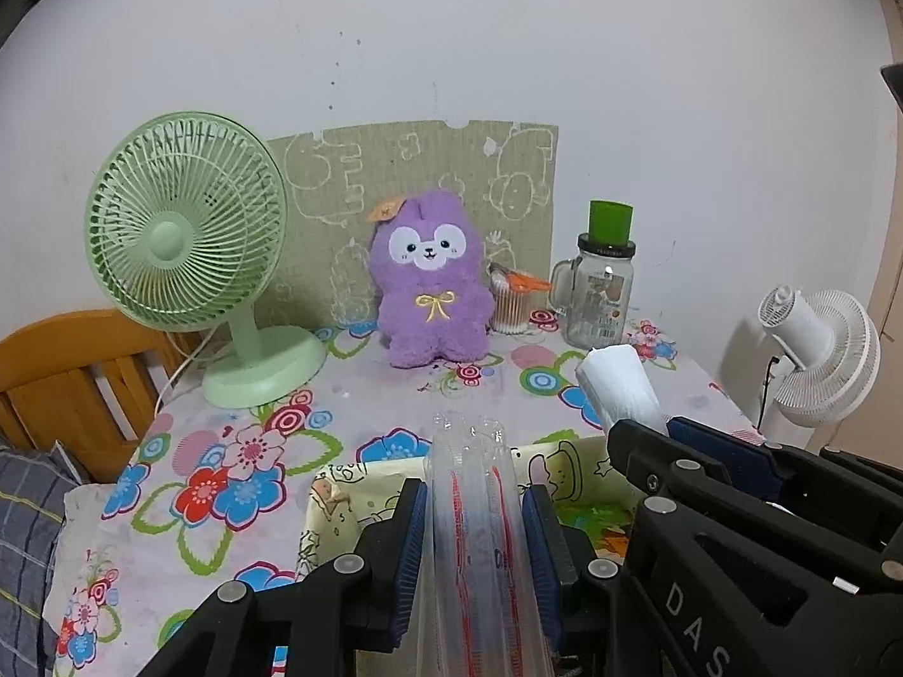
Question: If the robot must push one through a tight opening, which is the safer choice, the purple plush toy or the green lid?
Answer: The green lid.

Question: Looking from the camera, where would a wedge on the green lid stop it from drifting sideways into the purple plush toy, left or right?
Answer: Left.

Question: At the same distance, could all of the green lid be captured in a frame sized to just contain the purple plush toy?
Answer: Yes.

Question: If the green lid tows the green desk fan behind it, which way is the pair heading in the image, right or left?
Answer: Right.

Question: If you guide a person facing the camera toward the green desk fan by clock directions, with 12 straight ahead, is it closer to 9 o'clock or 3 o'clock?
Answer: 3 o'clock.

